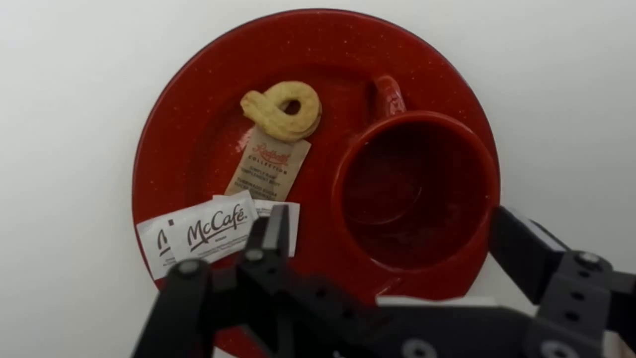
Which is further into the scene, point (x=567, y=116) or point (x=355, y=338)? Point (x=567, y=116).
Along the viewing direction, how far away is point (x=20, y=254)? 26.2 centimeters.
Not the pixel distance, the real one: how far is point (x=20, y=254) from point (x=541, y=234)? 32.4 centimeters.
